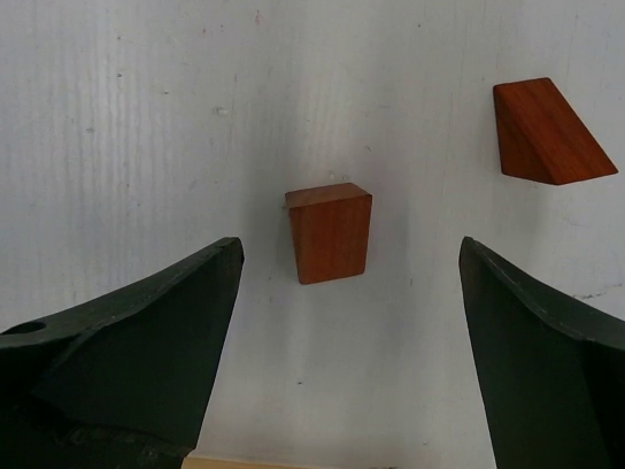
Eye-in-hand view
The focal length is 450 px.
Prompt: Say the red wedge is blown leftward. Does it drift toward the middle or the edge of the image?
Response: the middle

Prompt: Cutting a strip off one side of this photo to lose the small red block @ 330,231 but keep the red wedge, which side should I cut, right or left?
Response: left

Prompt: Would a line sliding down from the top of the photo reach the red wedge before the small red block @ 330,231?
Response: yes

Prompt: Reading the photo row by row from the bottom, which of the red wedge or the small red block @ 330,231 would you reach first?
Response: the small red block

